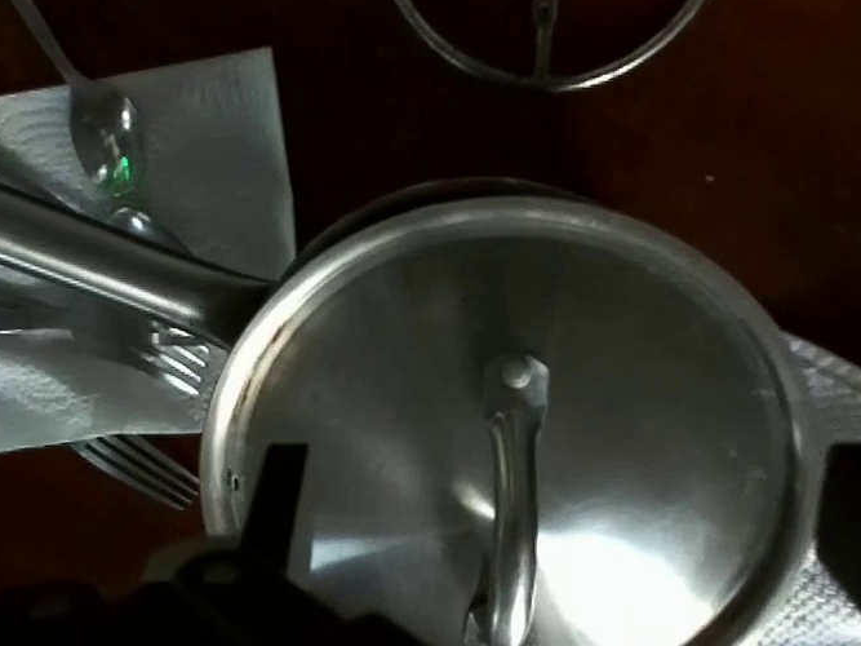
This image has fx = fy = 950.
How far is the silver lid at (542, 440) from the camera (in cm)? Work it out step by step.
True size ~ 17.9 cm
Opposite edges: (269, 301), (797, 571)
Size in pixels = sqrt((797 - 269)**2 + (571 - 301)**2) = 593 px
Distance from the camera = focal length * true size / size in pixels = 950 * 17.9 / 593 = 28.7 cm
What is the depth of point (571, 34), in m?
0.34
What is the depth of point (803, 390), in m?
0.28
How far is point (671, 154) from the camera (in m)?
0.34
